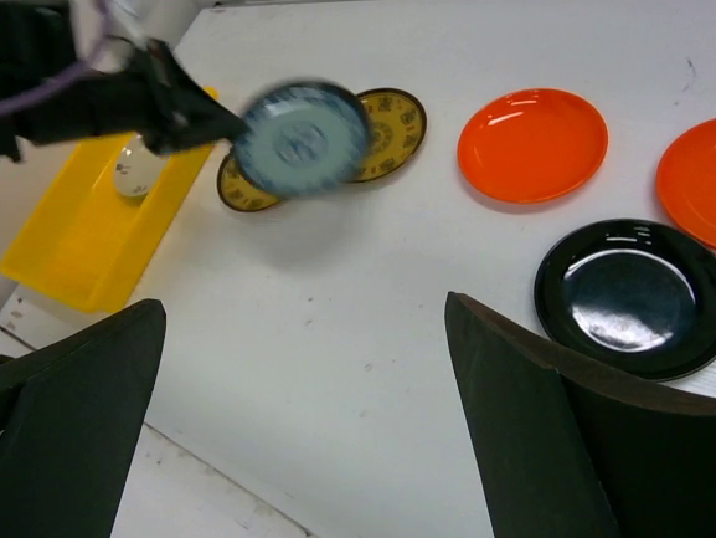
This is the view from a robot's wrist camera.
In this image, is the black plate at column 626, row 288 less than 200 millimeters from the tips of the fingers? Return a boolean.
false
